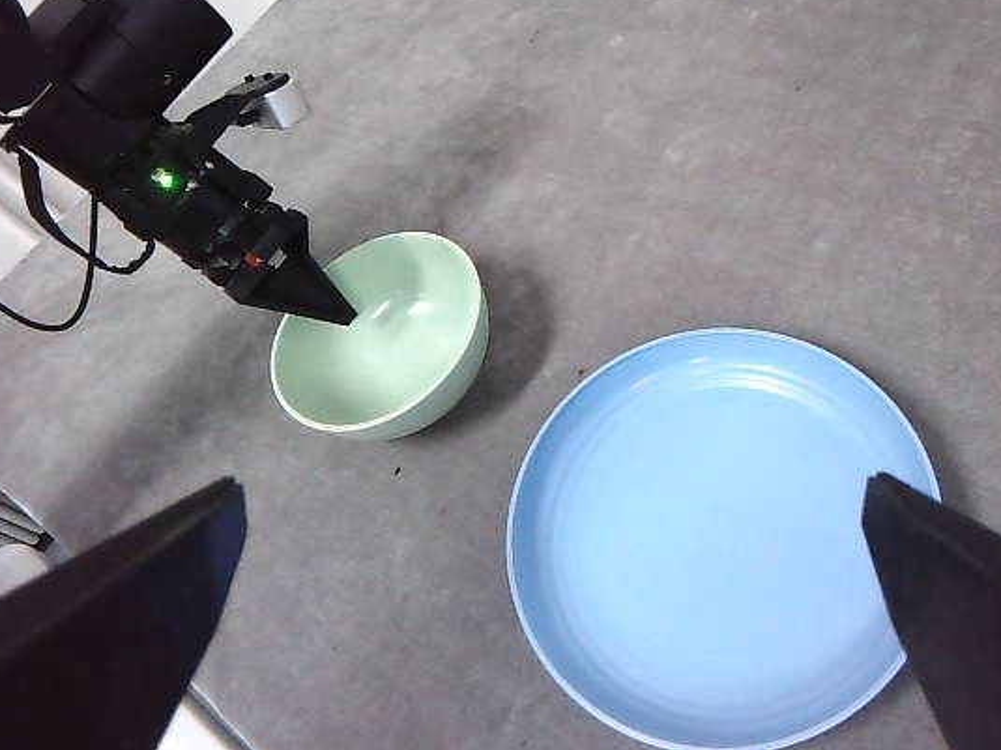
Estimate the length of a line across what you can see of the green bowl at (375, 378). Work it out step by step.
True span ≈ 13.2 cm
Edges: (312, 428), (462, 251)
Apparent span = √((462 - 312)² + (428 - 251)²) = 232 px
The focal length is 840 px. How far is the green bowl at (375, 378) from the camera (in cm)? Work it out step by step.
Distance = focal length · true span / apparent span = 840 · 13.2 / 232 = 47.8 cm
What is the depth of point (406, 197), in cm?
62.4
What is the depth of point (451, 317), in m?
0.517
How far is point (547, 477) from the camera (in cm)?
43.2
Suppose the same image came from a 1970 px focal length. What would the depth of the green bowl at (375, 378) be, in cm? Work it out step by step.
Distance = focal length · true span / apparent span = 1970 · 13.2 / 232 = 112.1 cm
